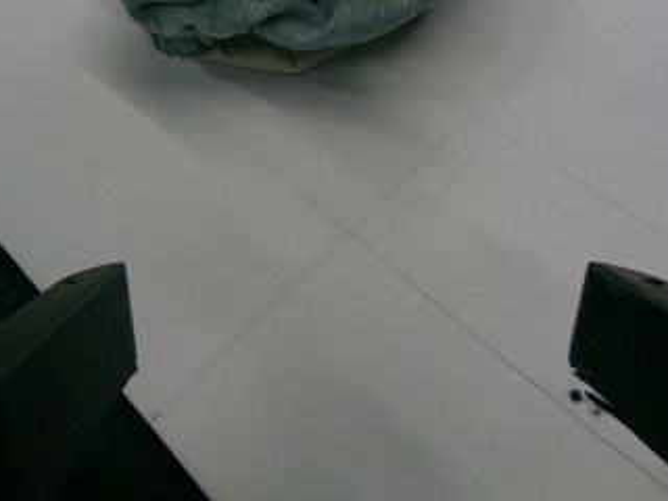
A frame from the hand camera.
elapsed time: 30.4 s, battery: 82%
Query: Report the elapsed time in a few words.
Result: 30.4 s
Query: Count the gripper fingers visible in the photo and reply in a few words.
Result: Two fingers
Query: Where along the depth axis is the point at (63, 239), counting from the camera? Answer in a sentence.
Result: The point at (63, 239) has a depth from the camera of 19.2 cm.
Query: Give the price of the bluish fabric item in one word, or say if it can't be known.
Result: Unknown
Query: What's the z-distance of the garment seen at (274, 26) from the camera? Answer in a sentence.
Result: The photo places the garment seen at (274, 26) at a depth of 21.1 cm.
Query: Not the pixel distance, the real one: how far is the garment seen at (274, 26) from the point at (92, 222)? Answer in a sentence.
Result: In the real scene, the garment seen at (274, 26) and the point at (92, 222) are separated by 12.3 cm, point to point.
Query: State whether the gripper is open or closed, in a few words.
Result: It is open
